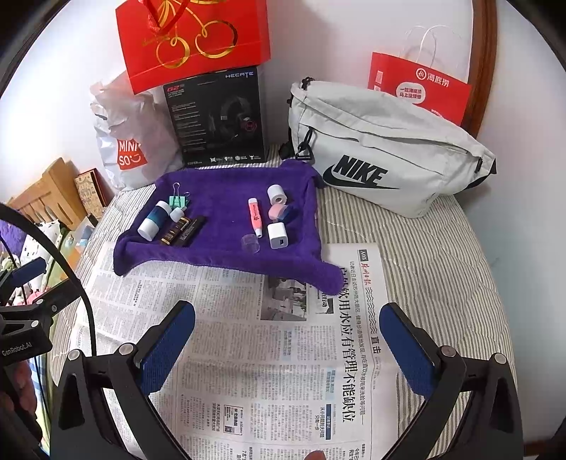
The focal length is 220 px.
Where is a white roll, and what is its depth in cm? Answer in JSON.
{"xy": [277, 194], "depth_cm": 37.2}
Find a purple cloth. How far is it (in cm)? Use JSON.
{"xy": [219, 198], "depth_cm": 41.1}
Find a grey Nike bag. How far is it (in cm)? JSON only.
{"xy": [386, 152], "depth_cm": 31.4}
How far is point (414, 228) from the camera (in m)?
0.358
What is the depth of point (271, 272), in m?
0.303
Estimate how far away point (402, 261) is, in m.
0.316
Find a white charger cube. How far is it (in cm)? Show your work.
Pixel: (278, 234)
Opposite edges: (275, 222), (280, 248)
Size in pixels = √((280 − 275)² + (248 − 222)²) = 26 px
Real size ≈ 3.9 cm
Depth = focal length × real size / size in pixels = 220 × 3.9 / 26 = 33.0 cm
